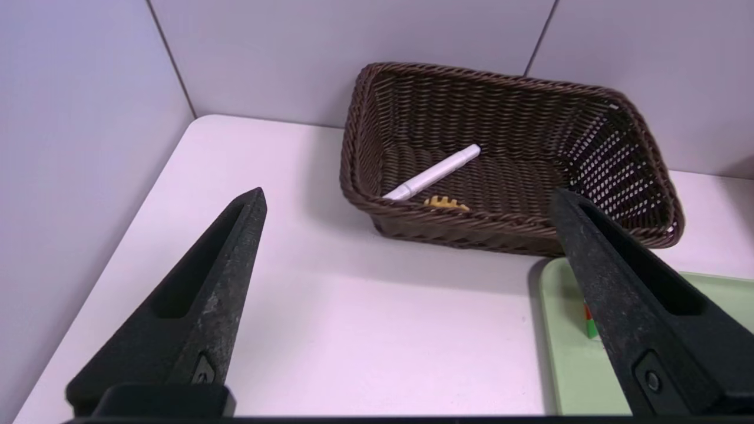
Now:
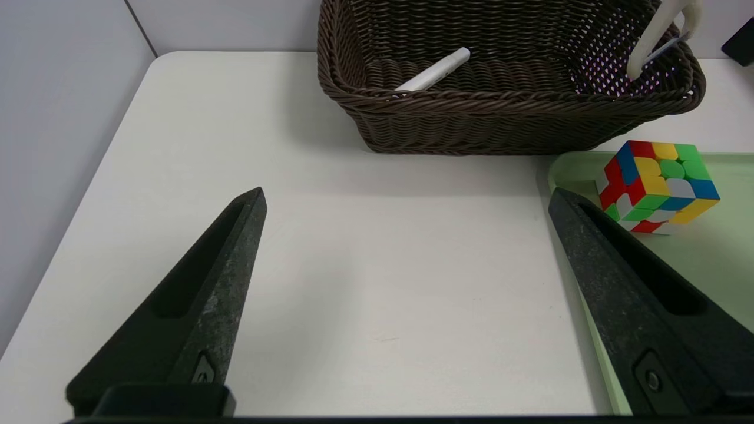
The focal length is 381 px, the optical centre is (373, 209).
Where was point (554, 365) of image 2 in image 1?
out of view
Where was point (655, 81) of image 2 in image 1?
[642, 208]
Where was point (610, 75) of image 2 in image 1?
[605, 190]
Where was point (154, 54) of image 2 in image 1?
[194, 115]
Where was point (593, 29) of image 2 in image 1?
[593, 144]
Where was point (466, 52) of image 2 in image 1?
[476, 149]
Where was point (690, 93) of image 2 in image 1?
[670, 231]
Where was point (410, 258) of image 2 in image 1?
[404, 347]
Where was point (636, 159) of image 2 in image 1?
hidden
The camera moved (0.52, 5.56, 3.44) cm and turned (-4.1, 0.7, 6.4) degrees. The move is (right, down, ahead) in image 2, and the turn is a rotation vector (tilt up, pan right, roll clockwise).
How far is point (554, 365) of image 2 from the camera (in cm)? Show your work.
Match in image 1: out of view, so can't triangulate
Depth ~ 27.0 cm
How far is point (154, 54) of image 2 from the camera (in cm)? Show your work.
Match in image 1: (194, 115)
Lens distortion: small
Without the rotation = (194, 115) rotated by (4.1, -0.7, -6.4) degrees = (174, 106)
Parallax in y = 106 - 54 = 52 px
Pixels from centre = 106 - 209 = -103 px
Depth = (focal length * move down - pixels from centre * move ahead) / parallax = (381 * 5.56 - (-103) * 3.44) / 52 = (2118.36 - (-354.32)) / 52 = 2472.68 / 52 = 47.6 cm
